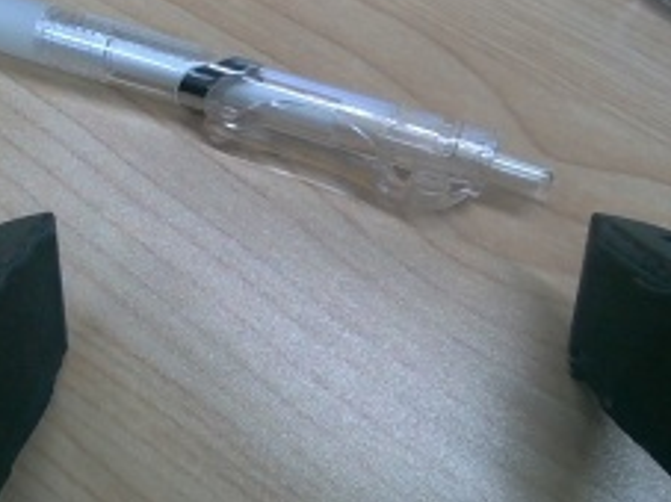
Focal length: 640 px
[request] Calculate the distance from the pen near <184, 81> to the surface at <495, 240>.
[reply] Roughly 62 millimetres.
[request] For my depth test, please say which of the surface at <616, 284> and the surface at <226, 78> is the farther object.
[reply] The surface at <226, 78>.
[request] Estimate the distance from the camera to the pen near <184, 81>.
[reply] Roughly 113 millimetres.
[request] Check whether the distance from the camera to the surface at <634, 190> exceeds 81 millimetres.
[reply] Yep.
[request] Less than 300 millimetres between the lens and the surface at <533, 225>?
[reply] Yep.
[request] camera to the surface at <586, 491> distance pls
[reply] Roughly 99 millimetres.
